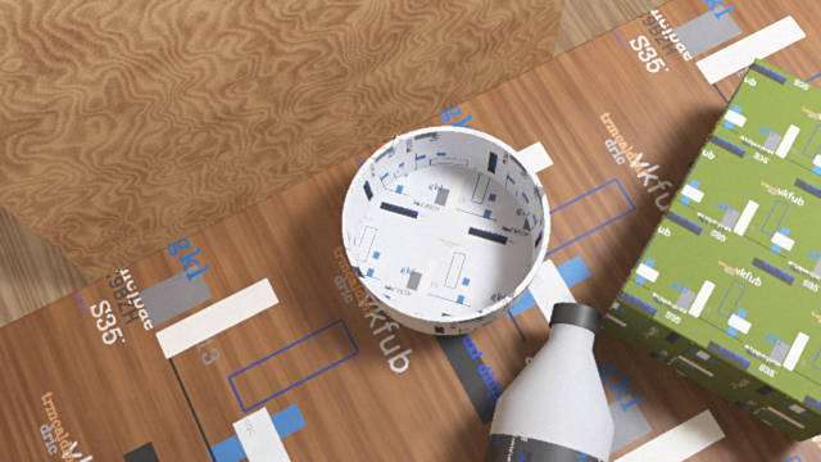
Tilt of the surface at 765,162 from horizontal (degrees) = 0
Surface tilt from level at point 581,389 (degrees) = 33
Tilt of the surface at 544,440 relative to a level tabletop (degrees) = 9
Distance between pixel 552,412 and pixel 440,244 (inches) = 5.9
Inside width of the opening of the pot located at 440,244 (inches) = 4.8
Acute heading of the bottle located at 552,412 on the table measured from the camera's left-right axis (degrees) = 75
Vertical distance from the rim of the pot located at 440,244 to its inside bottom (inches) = 1.9
